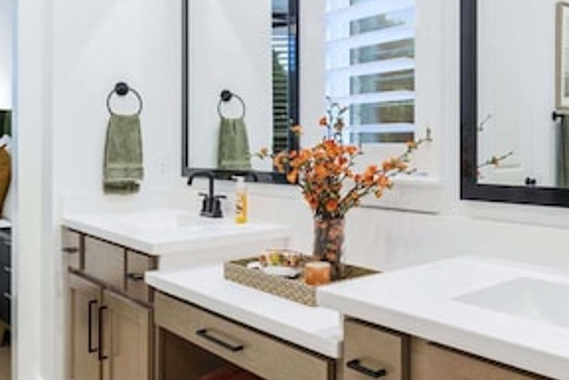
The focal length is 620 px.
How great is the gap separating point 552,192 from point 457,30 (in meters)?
0.52

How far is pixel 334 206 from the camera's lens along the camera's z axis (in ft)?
5.70

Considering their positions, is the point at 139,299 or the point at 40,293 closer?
the point at 139,299

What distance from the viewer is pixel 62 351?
109 inches

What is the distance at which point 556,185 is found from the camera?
4.60 feet

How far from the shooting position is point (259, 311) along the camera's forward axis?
1517mm

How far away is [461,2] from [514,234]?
630 mm

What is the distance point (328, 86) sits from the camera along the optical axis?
6.83 feet

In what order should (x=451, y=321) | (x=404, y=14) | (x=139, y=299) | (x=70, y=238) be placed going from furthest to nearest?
(x=70, y=238), (x=139, y=299), (x=404, y=14), (x=451, y=321)

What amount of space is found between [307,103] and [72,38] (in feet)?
3.78

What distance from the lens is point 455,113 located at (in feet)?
5.36

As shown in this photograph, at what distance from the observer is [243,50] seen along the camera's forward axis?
8.07 feet

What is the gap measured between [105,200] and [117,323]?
728 mm

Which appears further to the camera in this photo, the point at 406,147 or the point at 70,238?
the point at 70,238

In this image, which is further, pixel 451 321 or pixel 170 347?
pixel 170 347

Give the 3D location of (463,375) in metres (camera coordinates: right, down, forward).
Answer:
(0.30, 0.30, 1.01)

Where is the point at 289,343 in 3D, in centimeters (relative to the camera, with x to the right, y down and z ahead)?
(2, 34, 142)

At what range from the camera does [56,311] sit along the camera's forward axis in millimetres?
2772

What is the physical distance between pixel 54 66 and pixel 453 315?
7.03 feet

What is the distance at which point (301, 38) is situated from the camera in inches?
85.3

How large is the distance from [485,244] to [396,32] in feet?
2.25

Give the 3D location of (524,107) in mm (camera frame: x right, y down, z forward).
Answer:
(611, -209, 1492)

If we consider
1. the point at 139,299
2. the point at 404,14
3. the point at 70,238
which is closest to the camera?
the point at 404,14
